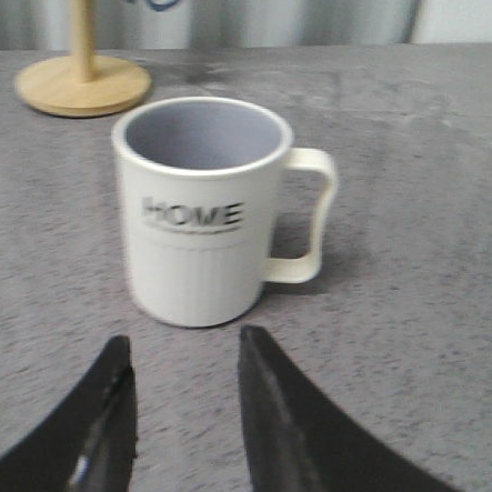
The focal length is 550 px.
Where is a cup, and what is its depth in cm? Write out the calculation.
Location: (201, 161)
Edge pixels: (218, 98), (240, 313)
Apparent span = sqrt((240 - 218)^2 + (313 - 98)^2) = 216 px
True span: about 11.4 cm
Distance from the camera = focal length * true span / apparent span = 550 * 11.4 / 216 = 29.0 cm
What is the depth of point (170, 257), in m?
0.259
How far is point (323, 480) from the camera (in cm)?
6.3
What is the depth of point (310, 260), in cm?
30.3
